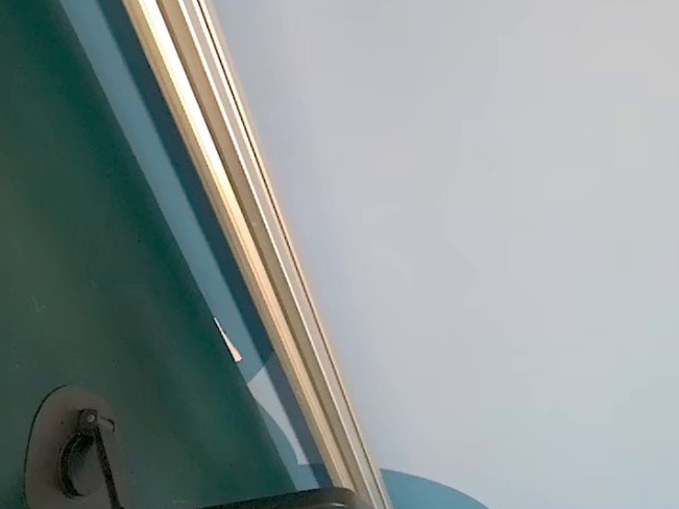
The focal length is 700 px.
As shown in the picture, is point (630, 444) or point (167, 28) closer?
point (167, 28)

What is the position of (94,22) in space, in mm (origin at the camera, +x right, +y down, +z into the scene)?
(-142, -122, 405)

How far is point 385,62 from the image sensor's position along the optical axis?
40.5cm

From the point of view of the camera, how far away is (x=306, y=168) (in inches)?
17.75

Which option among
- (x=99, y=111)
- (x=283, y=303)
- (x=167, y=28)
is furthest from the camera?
(x=283, y=303)

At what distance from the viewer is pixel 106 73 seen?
16.63 inches

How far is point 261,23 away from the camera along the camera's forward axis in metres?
0.400

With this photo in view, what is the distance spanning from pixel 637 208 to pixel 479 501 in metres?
0.297

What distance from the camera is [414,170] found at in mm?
442

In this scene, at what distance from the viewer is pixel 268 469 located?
0.593 meters

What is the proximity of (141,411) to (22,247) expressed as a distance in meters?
0.133

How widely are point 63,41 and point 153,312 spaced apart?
0.521 ft

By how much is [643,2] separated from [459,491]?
1.272ft

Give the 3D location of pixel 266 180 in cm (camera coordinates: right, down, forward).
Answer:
(-4.4, -3.6, 40.5)

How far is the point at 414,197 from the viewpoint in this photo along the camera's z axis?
45.3 centimetres

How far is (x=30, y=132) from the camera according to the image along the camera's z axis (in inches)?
13.92

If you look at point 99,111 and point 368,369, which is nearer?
point 99,111

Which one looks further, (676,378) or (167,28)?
(676,378)

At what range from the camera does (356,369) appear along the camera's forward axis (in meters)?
0.556

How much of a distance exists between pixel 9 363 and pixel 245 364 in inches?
10.56

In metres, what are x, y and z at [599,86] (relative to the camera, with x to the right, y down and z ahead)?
(0.116, -0.070, 0.399)

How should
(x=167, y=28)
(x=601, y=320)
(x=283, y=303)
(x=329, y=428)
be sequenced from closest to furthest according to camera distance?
(x=167, y=28), (x=283, y=303), (x=601, y=320), (x=329, y=428)

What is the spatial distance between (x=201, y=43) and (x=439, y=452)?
0.381m
